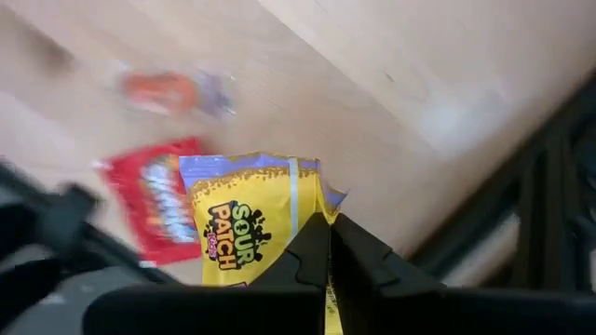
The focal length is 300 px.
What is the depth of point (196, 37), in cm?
17.6
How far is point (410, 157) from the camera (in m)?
0.19
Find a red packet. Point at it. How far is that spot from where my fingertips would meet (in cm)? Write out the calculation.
Where the fingertips would meet: pixel (327, 221), depth ≈ 10.9 cm
Red packet: pixel (142, 173), depth ≈ 19.0 cm
Forward = object depth − fingertip depth = 19.0 − 10.9 = 8.1 cm
Right of the fingertips ≈ -10.9 cm
Down from the fingertips ≈ -1.6 cm
Straight-line distance = √(forward² + right² + down²) = √(8.1² + (-10.9)² + (-1.6)²) = 13.7 cm
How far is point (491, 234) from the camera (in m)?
0.18
